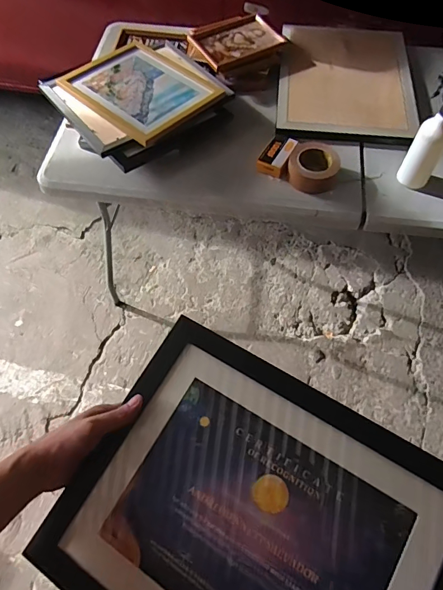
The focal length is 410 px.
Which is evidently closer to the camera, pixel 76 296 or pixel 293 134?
pixel 293 134

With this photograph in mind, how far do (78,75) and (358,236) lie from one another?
121.0 centimetres

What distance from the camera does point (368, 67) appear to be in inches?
45.24

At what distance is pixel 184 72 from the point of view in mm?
1077

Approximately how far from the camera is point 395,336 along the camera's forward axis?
1567 millimetres

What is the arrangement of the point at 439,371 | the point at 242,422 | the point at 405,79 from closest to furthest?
the point at 242,422, the point at 405,79, the point at 439,371

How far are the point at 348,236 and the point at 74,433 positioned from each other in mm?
1544

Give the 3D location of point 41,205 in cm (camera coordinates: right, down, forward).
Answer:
(-80.0, -40.0, 183.5)

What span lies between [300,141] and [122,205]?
102.1 centimetres

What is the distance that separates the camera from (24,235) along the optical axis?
177.5 cm

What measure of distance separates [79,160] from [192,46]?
0.482 meters

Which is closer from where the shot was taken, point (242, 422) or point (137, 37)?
point (242, 422)

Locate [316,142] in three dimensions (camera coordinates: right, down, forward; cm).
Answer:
(23.0, -37.2, 100.2)

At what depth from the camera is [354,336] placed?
158.2 centimetres

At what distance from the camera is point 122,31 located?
1.243 m

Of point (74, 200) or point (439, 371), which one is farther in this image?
point (74, 200)

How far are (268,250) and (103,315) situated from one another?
729 mm

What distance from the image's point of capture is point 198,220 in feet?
5.983

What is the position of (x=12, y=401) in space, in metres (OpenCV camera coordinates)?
(-0.727, 0.372, 1.432)

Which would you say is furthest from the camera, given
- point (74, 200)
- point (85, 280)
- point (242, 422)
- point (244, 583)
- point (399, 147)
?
point (74, 200)

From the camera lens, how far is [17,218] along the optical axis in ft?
5.950

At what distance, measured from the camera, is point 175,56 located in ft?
3.711

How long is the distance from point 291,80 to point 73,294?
1.101 m
